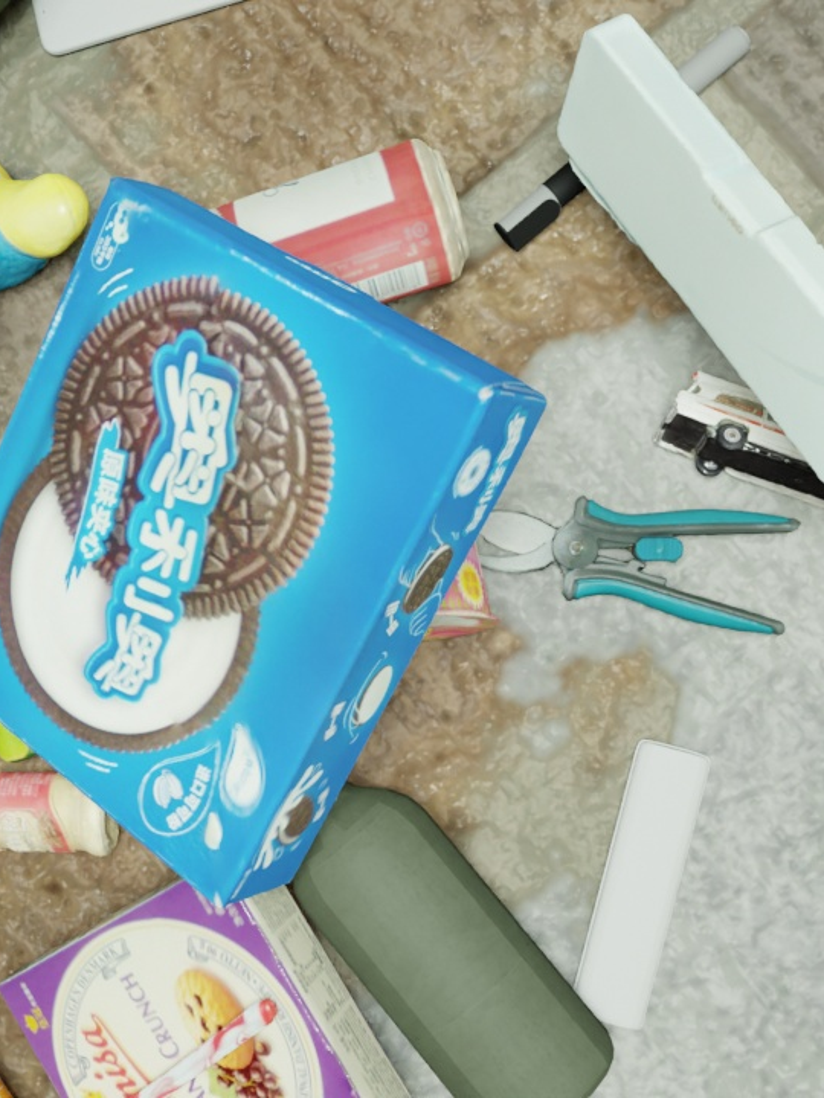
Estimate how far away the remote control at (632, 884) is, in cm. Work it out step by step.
Opposite edges: (678, 746), (605, 1025)
Actual size parallel to the image plane ≈ 13.2 cm
Size in pixels = √((678 − 605)² + (1025 − 746)²) = 288 px
Focal length ≈ 1400 px
Depth = focal length × actual size / size in pixels = 1400 × 13.2 / 288 = 64.2 cm
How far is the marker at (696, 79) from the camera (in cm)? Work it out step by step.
Opposite edges: (502, 241), (745, 32)
Actual size parallel to the image plane ≈ 15.0 cm
Size in pixels = √((745 − 502)² + (241 − 32)²) = 321 px
Depth = focal length × actual size / size in pixels = 1400 × 15.0 / 321 = 65.4 cm
